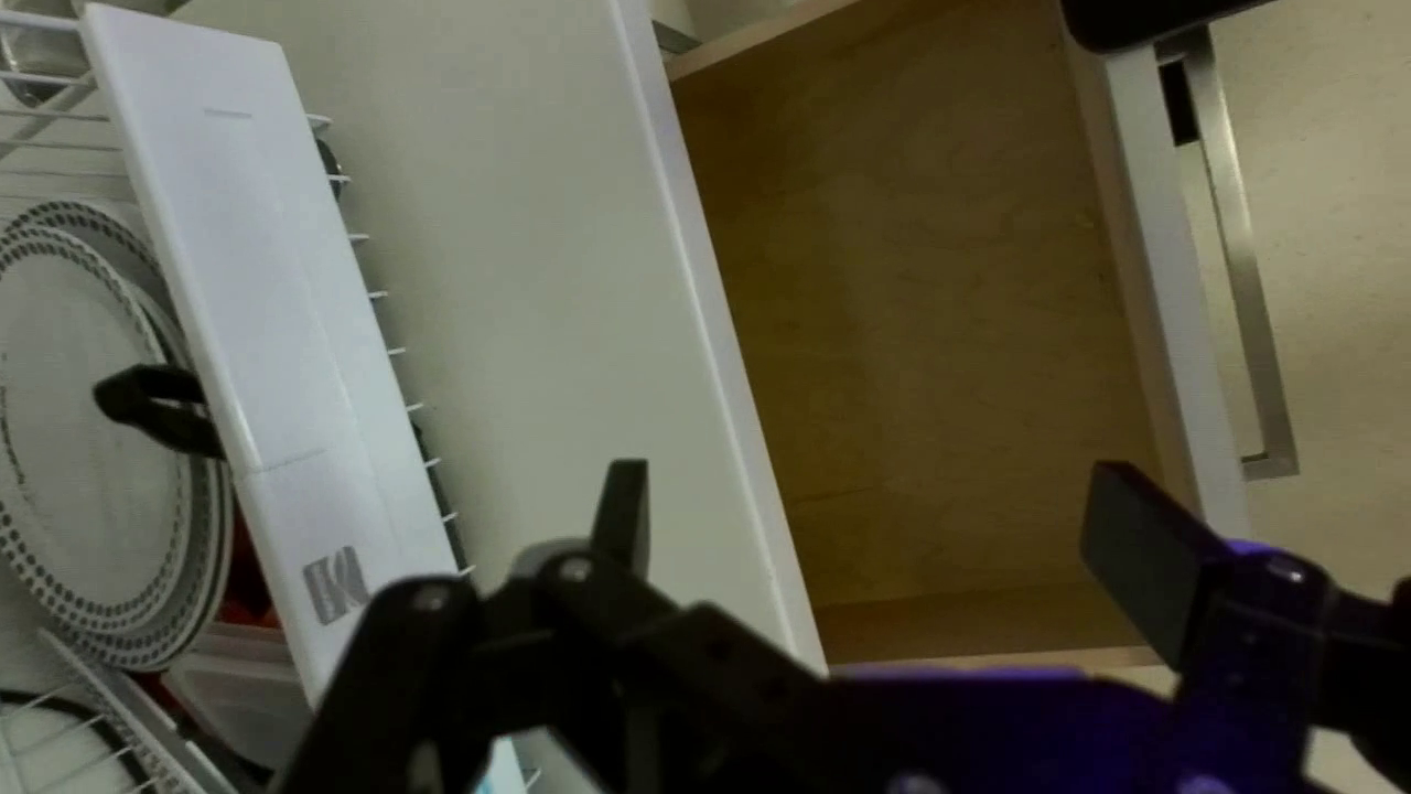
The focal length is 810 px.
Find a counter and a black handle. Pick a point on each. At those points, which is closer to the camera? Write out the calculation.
Counter: pixel (530, 243), depth: about 45.1 cm
Black handle: pixel (160, 409), depth: about 39.4 cm
Depths: 39.4 < 45.1
Closer to the camera: black handle
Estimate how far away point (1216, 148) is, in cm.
41.7
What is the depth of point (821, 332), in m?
0.571
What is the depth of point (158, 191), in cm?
36.2
